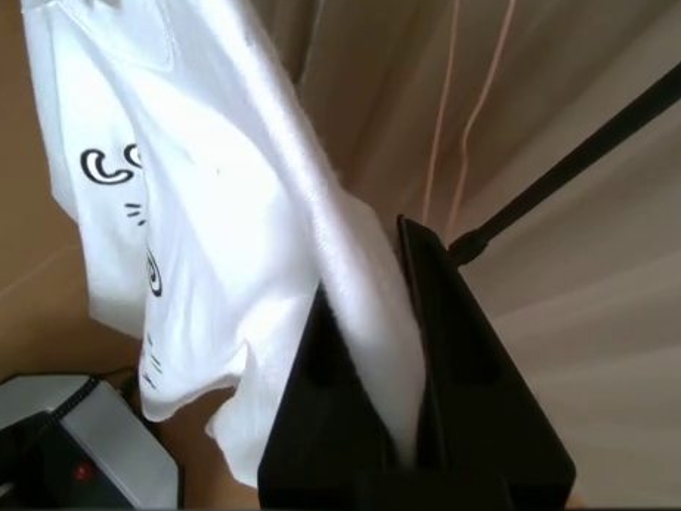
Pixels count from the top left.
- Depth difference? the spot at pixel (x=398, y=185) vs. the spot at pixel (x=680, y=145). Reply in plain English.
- Behind the spot at pixel (x=680, y=145), at a greater camera distance, sits the spot at pixel (x=398, y=185), by 40.9 cm.
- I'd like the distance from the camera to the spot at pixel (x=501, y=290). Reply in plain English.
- From the viewpoint of this photo, the spot at pixel (x=501, y=290) is 93.6 cm away.
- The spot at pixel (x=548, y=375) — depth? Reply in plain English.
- The z-distance from the camera to the spot at pixel (x=548, y=375) is 101.4 cm.
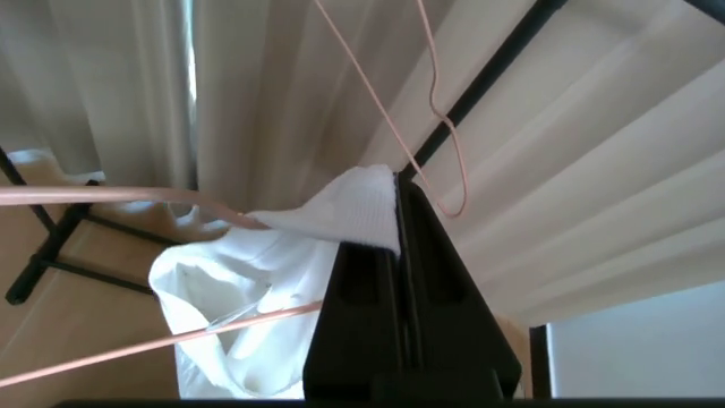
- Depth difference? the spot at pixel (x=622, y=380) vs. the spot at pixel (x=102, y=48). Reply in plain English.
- Behind the spot at pixel (x=102, y=48), at a greater camera distance, sits the spot at pixel (x=622, y=380), by 36.4 cm.
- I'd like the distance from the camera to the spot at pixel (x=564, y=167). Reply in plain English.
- From the viewpoint of this photo, the spot at pixel (x=564, y=167) is 73.8 cm away.
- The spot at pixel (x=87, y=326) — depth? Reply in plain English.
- The z-distance from the camera to the spot at pixel (x=87, y=326) is 96.9 cm.
